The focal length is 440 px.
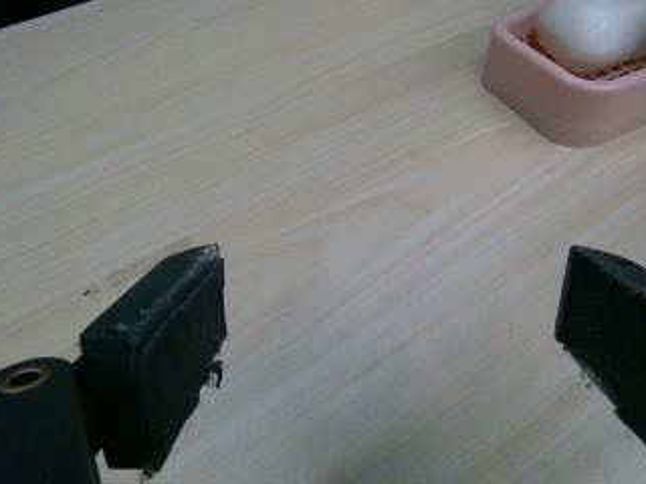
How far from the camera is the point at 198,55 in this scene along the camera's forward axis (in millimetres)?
315

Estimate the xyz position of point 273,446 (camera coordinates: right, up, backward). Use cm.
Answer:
(-1.7, -7.2, -15.4)

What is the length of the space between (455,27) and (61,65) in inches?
11.17

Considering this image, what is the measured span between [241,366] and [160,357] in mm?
109

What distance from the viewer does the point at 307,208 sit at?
21.7 cm

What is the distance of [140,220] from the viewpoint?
228mm

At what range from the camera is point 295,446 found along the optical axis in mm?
153

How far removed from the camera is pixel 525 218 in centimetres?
19.6

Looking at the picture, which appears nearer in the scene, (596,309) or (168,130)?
(596,309)

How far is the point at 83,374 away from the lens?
66 mm

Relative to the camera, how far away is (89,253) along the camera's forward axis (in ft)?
0.720

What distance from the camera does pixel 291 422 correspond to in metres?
0.158

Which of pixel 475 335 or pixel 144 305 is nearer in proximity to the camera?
pixel 144 305

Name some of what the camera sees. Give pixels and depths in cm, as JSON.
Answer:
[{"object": "dish", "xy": [620, 85], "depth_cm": 19.3}]

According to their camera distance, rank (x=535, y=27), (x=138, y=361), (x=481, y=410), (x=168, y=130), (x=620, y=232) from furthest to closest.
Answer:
(x=168, y=130)
(x=535, y=27)
(x=620, y=232)
(x=481, y=410)
(x=138, y=361)

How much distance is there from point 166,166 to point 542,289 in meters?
0.201

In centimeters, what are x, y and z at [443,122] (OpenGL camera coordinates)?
(6.8, 6.7, -24.2)
